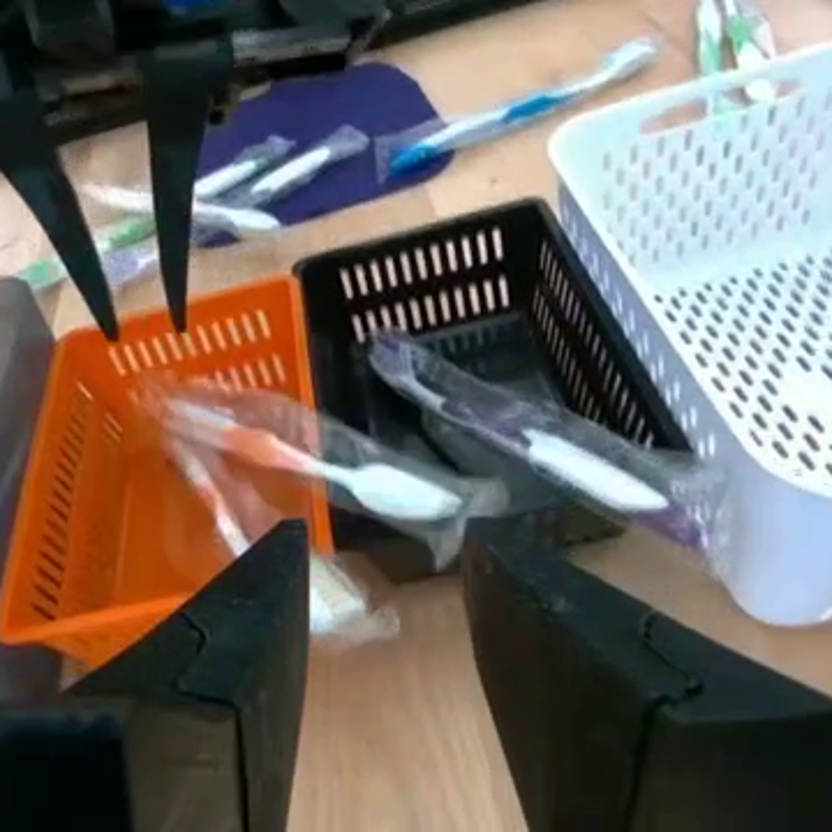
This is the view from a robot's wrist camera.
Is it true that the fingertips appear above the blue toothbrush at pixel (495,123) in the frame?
Nope.
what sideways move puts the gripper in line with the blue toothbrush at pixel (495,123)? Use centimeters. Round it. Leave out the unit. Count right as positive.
10
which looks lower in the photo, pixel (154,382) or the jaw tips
The jaw tips.
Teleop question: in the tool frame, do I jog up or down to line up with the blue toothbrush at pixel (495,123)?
up
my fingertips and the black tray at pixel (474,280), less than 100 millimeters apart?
Nope.
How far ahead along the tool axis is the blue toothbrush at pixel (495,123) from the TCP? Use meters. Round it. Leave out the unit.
0.40
